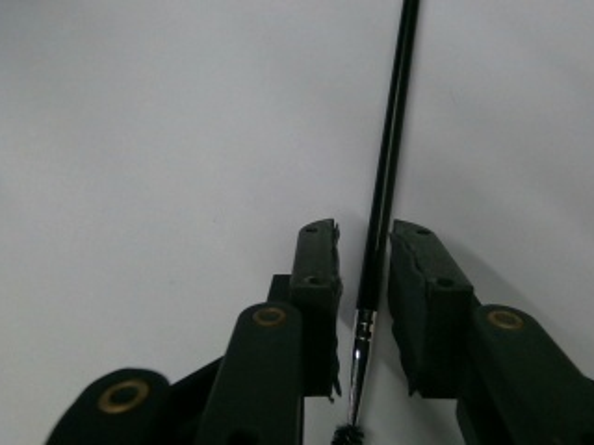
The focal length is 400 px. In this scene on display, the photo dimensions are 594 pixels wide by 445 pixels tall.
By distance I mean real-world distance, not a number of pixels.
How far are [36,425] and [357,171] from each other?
0.122 m

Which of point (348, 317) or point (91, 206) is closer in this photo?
point (348, 317)

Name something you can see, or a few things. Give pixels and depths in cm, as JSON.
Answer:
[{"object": "thin brush", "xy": [383, 199], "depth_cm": 11.7}]

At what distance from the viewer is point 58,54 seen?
162mm

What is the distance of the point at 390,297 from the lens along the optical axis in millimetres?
96

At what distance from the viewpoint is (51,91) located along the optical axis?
15.7cm

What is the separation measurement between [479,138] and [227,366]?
0.099 m

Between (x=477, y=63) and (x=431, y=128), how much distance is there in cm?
2.7

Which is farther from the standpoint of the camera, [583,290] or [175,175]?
[175,175]

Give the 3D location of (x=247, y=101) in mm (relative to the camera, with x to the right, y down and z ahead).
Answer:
(-16, -41, 137)

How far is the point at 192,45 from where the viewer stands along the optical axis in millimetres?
149

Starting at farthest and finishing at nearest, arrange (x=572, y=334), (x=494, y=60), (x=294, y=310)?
(x=494, y=60), (x=572, y=334), (x=294, y=310)

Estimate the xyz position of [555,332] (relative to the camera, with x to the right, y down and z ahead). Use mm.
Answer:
(67, 28, 99)

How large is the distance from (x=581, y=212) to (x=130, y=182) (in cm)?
13.8

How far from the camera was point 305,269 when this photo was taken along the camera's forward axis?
77 millimetres

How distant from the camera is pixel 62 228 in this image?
0.459 feet

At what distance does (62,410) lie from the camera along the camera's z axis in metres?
0.123

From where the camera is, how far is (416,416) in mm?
101
